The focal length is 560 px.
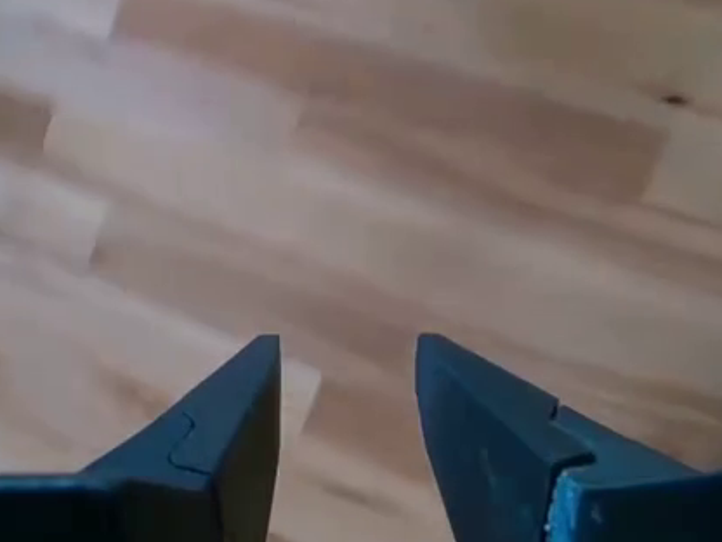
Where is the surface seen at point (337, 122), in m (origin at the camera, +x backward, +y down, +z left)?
(-0.286, -0.075, 0.012)

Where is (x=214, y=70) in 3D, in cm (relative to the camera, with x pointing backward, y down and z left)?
(-29.1, -10.7, 7.8)

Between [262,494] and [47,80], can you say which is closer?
[262,494]

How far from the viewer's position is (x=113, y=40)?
0.296m

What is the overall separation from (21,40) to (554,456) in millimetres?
354

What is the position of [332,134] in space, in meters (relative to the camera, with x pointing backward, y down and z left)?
(-0.286, -0.069, 0.015)

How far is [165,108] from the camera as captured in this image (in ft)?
0.963

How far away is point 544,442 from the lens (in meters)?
0.068

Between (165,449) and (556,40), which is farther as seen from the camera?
(556,40)

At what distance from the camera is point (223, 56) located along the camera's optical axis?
0.290m

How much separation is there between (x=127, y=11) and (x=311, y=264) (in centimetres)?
17.3

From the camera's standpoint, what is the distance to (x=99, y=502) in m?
0.033

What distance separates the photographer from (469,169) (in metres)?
0.281

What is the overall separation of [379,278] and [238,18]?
155 mm

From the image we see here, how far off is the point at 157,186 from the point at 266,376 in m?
0.240

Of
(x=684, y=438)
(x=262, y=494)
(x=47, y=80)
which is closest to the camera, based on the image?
(x=262, y=494)

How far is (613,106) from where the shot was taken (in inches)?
10.79

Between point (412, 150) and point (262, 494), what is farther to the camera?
point (412, 150)

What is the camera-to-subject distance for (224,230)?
29.2 cm

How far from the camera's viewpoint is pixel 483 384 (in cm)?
8.4

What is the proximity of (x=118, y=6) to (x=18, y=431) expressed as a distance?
0.247 m

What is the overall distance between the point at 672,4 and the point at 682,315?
14.3 cm

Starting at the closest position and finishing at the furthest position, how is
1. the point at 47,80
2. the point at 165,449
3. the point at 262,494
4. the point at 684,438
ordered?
the point at 165,449 < the point at 262,494 < the point at 684,438 < the point at 47,80
